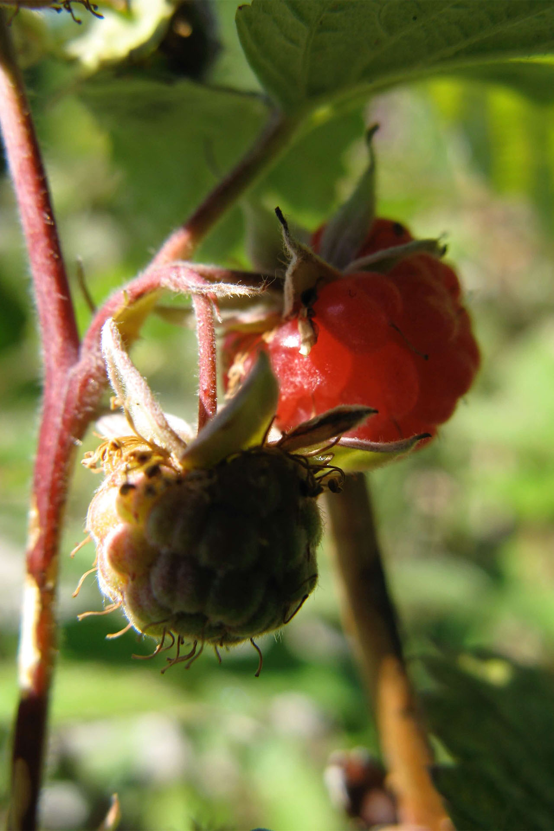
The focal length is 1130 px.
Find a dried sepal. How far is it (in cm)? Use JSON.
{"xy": [301, 269], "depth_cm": 7.6}
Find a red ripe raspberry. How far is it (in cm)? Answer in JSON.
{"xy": [374, 346], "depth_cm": 7.6}
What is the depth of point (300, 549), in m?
0.068
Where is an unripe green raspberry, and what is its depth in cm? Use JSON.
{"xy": [208, 543], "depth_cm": 6.6}
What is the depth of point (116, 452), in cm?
7.2
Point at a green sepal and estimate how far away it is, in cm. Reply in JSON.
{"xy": [352, 217], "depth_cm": 8.4}
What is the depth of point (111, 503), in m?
0.069
